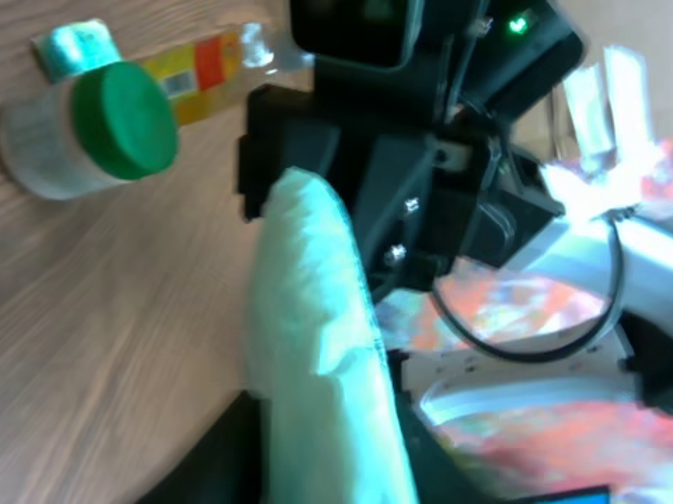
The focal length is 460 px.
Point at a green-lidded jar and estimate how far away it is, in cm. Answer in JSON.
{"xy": [87, 140], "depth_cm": 25.0}
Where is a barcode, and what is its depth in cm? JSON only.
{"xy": [181, 81], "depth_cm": 34.8}
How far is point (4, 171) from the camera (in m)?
0.267
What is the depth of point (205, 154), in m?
0.491
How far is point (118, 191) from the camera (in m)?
0.356
